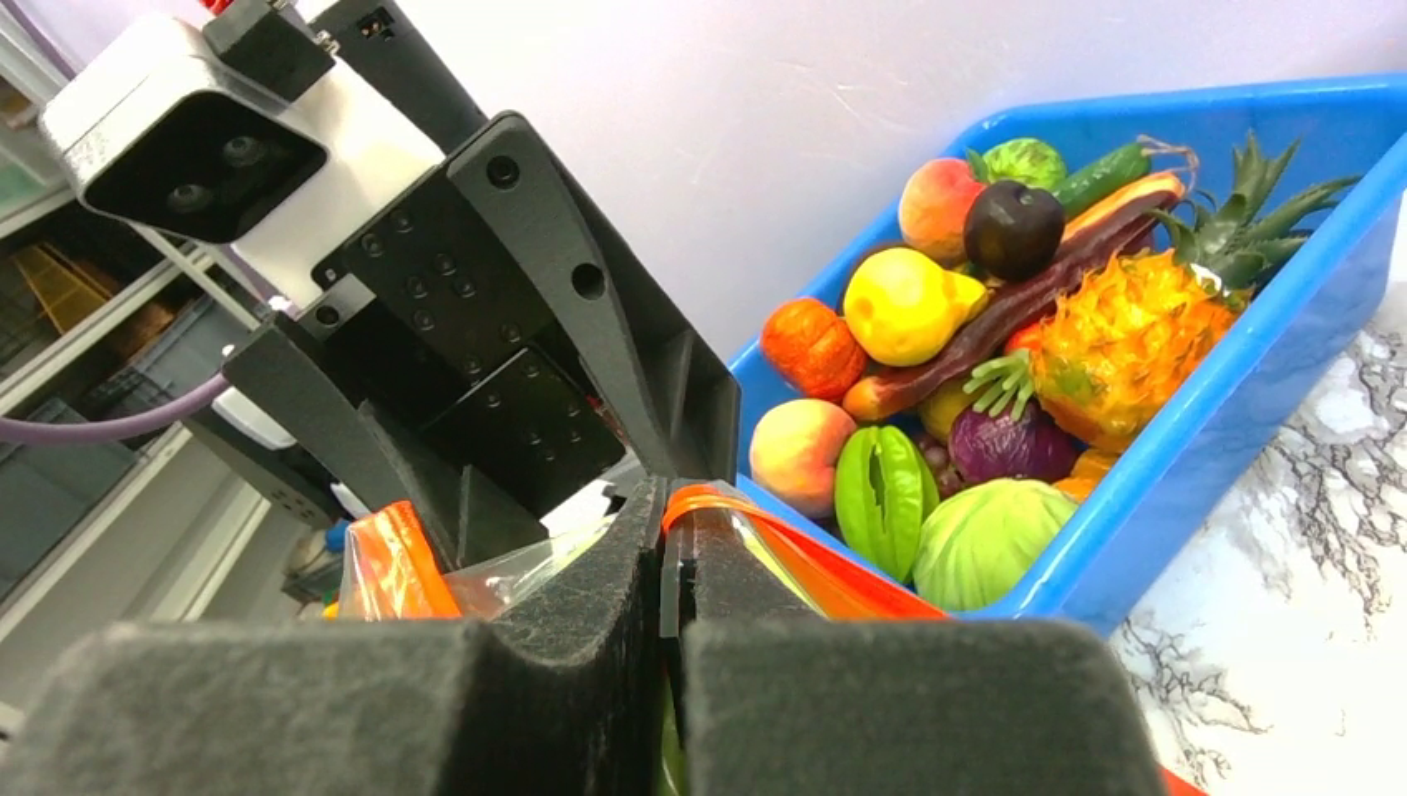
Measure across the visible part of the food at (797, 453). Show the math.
True span ≈ 5.6 cm
Edges: (752, 442), (834, 463)
Span in pixels = sqrt((834 - 752)^2 + (463 - 442)^2) = 85 px
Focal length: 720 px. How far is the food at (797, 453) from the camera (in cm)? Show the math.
Distance = focal length * true span / span in pixels = 720 * 5.6 / 85 = 47.4 cm
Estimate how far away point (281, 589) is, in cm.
237.1
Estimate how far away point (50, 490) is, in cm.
168.8
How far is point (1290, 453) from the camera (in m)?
0.393
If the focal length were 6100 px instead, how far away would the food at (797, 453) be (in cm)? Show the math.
Distance = focal length * true span / span in pixels = 6100 * 5.6 / 85 = 401.9 cm
